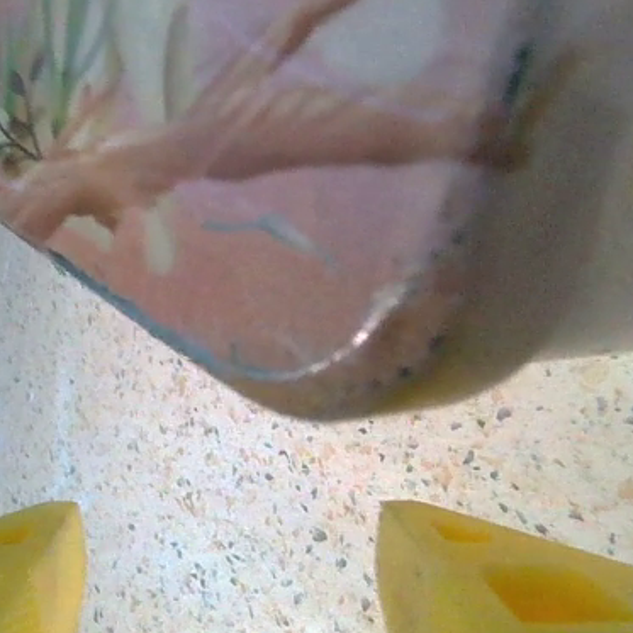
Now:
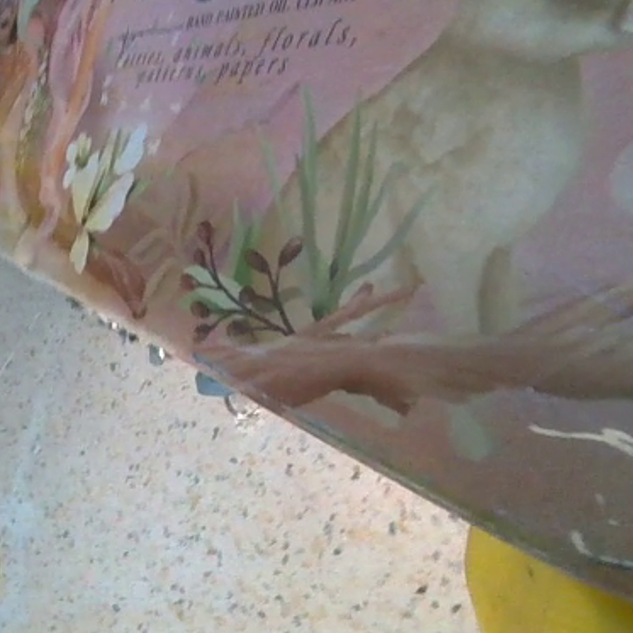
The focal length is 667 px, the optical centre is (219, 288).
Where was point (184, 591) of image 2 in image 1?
[190, 484]
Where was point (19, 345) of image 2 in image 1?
out of view
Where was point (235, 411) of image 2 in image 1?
hidden
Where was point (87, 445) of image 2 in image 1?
[74, 373]
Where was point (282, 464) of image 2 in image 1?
hidden
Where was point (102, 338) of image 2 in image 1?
hidden
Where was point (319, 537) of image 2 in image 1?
hidden
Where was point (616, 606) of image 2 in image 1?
on the gripper
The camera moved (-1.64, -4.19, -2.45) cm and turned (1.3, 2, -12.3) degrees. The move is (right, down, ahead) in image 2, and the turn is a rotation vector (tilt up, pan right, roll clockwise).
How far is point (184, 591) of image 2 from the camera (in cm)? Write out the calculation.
In image 1: (190, 484)
Lens distortion: small
With the camera's turn undone = (190, 484) rotated by (-1.3, -2, 12.3) degrees = (123, 488)
Shift in y = 488 - 591 = -103 px
Pixels from centre = 488 - 288 = 200 px
Depth = (focal length * move down - pixels from centre * move ahead) / shift = (667 * (-4.19) - 200 * (-2.45)) / (-103) = (-2794.73 - (-490)) / (-103) = -2304.73 / (-103) = 22.4 cm
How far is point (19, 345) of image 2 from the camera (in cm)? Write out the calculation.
In image 1: out of view, so can't triangulate
Estimated depth: about 35.5 cm
